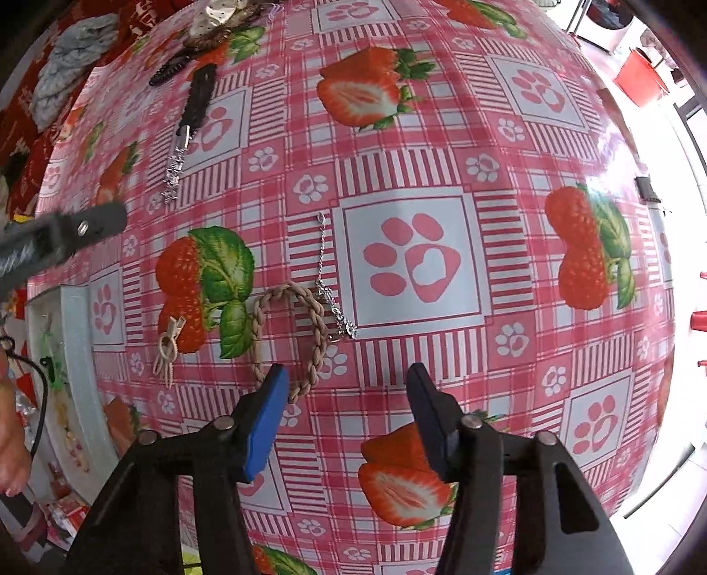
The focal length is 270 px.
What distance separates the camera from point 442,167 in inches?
5.10

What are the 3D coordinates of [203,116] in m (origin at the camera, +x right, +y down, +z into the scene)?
(-0.111, -0.144, 0.153)

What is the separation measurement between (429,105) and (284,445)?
8.82 inches

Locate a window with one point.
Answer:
[693,131]

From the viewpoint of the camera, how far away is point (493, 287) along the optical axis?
125 mm

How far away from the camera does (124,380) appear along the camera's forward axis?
6.58 inches

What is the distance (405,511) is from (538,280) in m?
0.157

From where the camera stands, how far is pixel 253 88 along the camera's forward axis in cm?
15.1

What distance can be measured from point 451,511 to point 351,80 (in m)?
0.288

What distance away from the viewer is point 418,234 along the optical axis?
0.131 meters

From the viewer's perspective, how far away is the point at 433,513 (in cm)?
12.6

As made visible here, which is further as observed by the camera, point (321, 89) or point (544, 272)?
point (321, 89)

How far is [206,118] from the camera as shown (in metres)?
0.157

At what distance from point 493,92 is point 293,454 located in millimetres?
267

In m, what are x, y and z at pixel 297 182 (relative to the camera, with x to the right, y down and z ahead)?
(-0.028, -0.068, 0.143)

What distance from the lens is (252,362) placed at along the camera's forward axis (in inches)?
5.72
